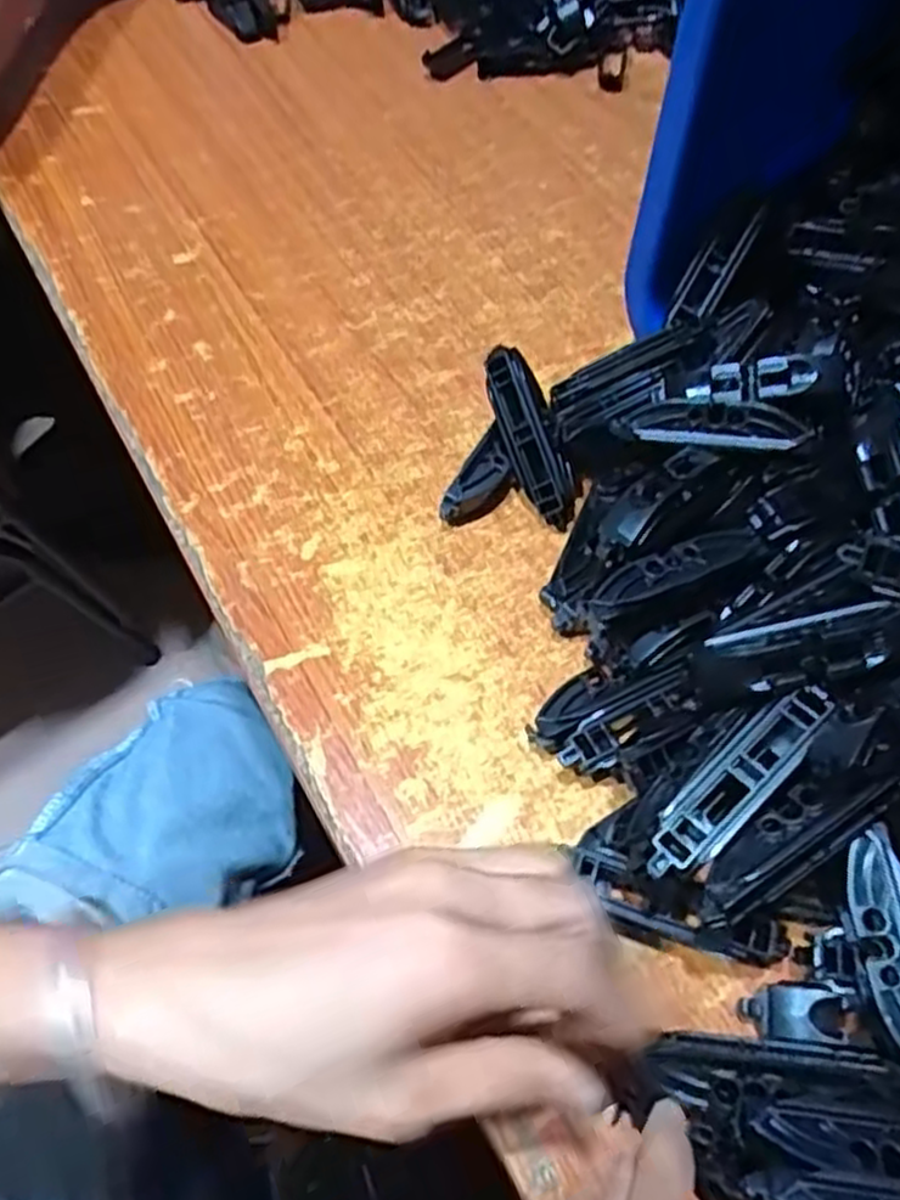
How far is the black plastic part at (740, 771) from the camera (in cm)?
27.5
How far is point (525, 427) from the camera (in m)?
0.379
